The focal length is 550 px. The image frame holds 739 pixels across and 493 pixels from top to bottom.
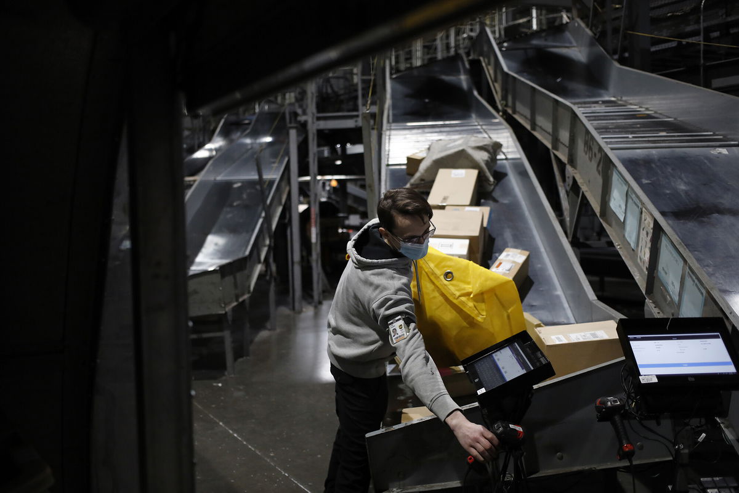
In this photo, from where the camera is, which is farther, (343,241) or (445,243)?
(343,241)

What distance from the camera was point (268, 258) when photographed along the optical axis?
8.38m

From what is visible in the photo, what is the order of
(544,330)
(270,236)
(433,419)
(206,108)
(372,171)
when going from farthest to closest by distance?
(270,236) → (372,171) → (544,330) → (433,419) → (206,108)

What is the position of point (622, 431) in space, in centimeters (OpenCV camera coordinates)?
(105, 76, 228)

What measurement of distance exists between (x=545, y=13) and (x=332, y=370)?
19596 mm

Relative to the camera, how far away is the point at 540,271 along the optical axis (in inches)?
204

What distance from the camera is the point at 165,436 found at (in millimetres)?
1204

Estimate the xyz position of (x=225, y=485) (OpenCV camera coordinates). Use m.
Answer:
(-1.00, 1.66, 3.82)

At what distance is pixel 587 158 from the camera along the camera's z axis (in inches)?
229

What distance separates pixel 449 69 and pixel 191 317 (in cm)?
1062

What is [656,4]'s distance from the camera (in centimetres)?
1246

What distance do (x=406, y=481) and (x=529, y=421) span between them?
658 mm

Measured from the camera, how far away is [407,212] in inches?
93.7

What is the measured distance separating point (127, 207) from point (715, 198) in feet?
14.2

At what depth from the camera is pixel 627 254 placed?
176 inches

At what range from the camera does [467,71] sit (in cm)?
1423

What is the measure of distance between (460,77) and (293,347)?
368 inches

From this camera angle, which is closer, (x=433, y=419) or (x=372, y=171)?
(x=433, y=419)

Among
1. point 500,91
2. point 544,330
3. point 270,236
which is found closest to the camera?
point 544,330

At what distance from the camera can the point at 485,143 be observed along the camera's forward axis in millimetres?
6715

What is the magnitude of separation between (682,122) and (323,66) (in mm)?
7276

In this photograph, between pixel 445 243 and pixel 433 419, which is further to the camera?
pixel 445 243

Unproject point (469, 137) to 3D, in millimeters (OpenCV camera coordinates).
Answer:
(1247, -1362, 6871)
